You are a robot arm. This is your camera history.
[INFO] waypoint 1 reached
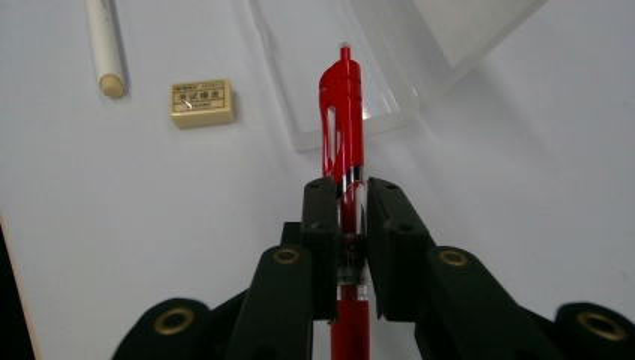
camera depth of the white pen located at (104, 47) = 19 cm
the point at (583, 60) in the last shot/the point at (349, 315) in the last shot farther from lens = the point at (583, 60) in the last shot
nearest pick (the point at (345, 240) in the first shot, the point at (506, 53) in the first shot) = the point at (345, 240) in the first shot
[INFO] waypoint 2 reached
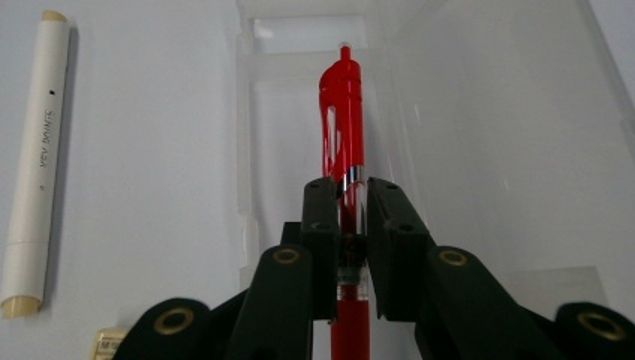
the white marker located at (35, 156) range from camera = 14 cm
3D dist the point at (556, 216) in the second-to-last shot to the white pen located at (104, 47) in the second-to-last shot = 27 cm
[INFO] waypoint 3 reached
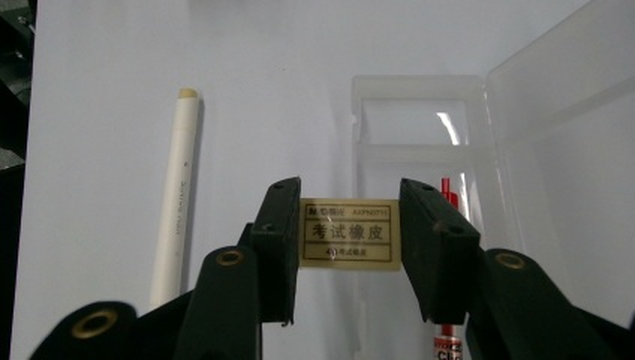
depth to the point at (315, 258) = 9 cm
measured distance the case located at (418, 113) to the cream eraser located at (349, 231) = 13 cm
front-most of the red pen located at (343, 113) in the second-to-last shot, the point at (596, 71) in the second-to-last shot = the red pen located at (343, 113) in the second-to-last shot
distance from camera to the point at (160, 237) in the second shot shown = 14 cm
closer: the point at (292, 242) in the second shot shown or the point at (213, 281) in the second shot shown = the point at (292, 242) in the second shot shown
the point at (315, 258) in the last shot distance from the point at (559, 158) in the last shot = 17 cm
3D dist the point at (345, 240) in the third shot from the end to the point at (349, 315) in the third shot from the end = 2 cm
